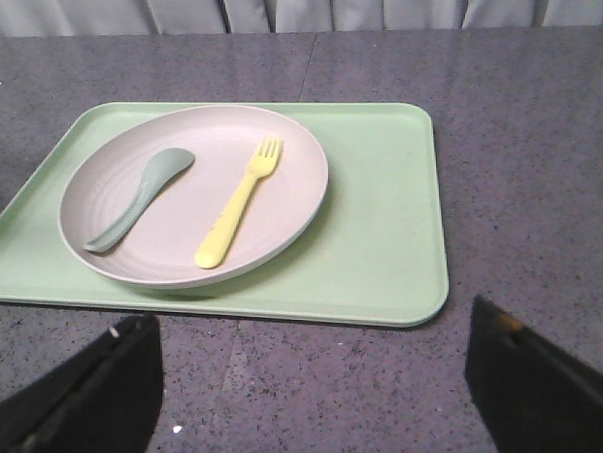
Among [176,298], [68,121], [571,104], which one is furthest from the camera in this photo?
[68,121]

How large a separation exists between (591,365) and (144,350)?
0.961 feet

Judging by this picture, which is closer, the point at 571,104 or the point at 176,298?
the point at 176,298

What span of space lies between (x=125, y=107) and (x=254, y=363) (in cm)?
36.0

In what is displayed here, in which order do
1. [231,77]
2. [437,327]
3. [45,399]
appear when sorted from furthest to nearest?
[231,77] → [437,327] → [45,399]

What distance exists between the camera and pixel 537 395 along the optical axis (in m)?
0.09

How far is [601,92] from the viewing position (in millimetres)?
503

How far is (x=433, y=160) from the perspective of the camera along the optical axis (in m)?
0.42

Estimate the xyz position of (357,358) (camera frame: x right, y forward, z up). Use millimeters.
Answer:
(37, 314, -86)

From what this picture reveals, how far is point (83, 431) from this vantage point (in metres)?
0.08

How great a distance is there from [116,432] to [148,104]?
0.50m

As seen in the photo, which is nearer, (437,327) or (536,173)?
(437,327)

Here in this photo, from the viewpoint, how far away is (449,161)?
444 mm

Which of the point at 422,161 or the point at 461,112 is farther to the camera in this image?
the point at 461,112

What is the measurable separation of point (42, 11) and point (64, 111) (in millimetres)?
255

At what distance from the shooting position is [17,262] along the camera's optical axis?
39.5 cm

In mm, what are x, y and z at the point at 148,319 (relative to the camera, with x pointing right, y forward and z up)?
(-35, 110, -21)

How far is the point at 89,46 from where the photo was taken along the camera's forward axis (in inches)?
27.07

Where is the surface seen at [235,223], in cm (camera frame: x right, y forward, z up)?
(-5.5, 39.7, 0.3)

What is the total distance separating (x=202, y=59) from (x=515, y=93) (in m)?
0.39

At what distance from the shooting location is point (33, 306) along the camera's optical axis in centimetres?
36.8

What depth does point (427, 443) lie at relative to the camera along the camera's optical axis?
0.903 feet

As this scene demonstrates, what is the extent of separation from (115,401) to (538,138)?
46.4cm
